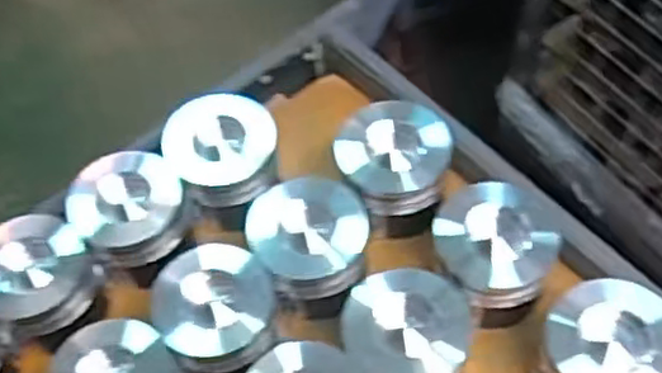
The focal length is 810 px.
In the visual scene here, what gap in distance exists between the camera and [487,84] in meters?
1.709

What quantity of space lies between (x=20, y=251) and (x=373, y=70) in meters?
0.461

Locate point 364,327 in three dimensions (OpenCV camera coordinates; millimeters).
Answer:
(30, 127, 719)

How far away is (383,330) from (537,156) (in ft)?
2.842

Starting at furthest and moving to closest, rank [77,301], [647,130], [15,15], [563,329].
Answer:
[15,15] → [647,130] → [77,301] → [563,329]

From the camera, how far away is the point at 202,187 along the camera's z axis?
33.04 inches

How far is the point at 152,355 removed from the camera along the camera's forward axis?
2.511ft

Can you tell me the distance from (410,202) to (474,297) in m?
0.124

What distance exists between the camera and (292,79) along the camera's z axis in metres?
0.986

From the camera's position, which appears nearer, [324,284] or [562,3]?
[324,284]

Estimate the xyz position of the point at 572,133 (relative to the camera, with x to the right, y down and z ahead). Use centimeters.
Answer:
(42.2, -9.0, 143.8)

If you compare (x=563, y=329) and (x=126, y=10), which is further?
(x=126, y=10)

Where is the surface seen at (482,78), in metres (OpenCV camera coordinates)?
(0.314, -0.223, 1.711)

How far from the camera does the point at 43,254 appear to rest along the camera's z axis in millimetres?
795

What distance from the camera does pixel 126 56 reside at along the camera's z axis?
6.336 ft

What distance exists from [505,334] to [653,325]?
0.487 ft

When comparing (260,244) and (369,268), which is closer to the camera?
(260,244)

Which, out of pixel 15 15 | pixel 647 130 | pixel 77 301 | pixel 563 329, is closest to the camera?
pixel 563 329

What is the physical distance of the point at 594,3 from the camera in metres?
1.260

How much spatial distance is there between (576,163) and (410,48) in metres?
0.446

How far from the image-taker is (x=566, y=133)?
1.443 meters

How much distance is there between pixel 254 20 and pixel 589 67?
0.989 metres

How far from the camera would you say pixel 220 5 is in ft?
6.751
